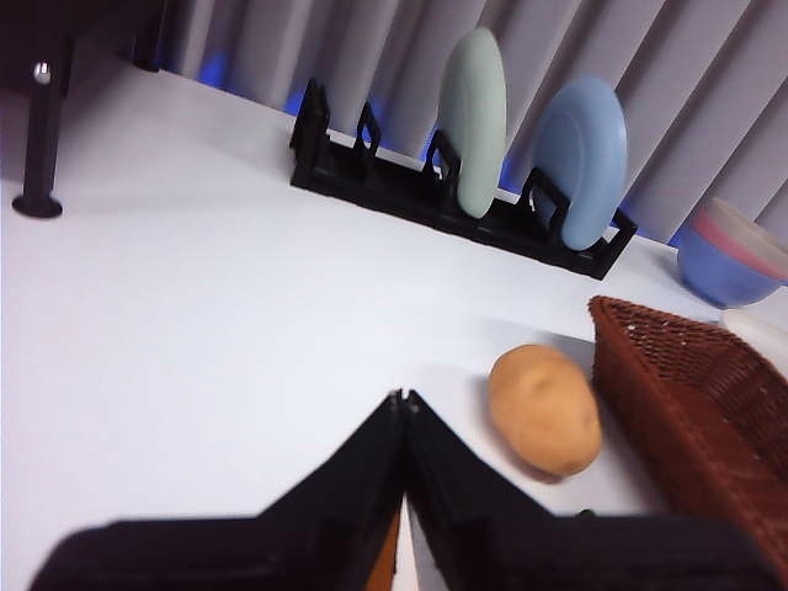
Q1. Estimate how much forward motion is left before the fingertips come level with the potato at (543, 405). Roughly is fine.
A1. roughly 17 centimetres

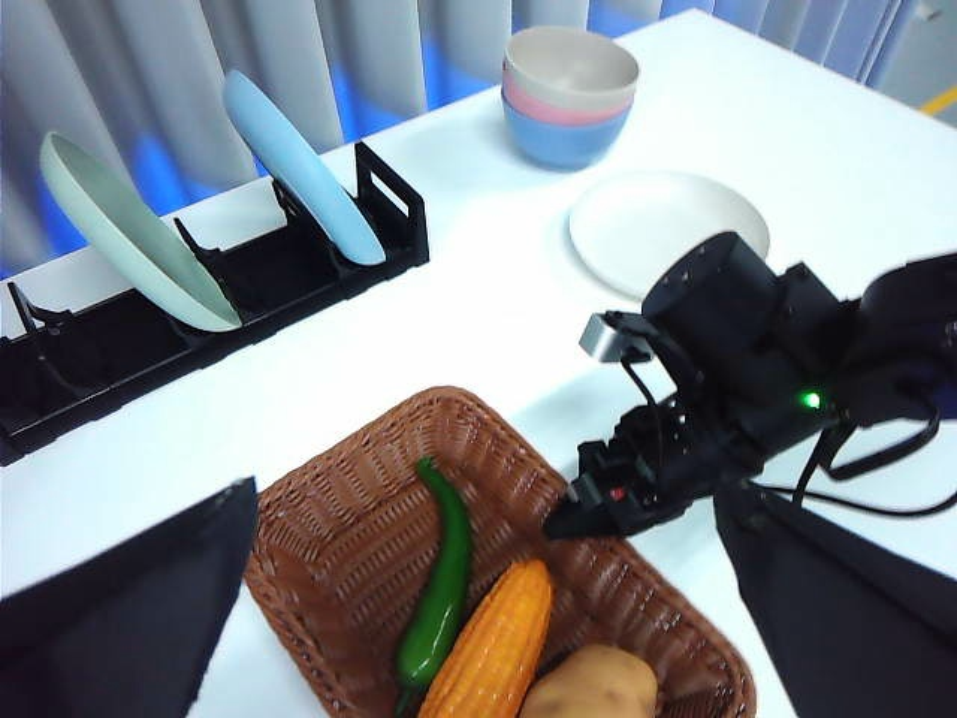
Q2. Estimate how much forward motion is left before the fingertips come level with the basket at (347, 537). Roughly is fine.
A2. roughly 30 centimetres

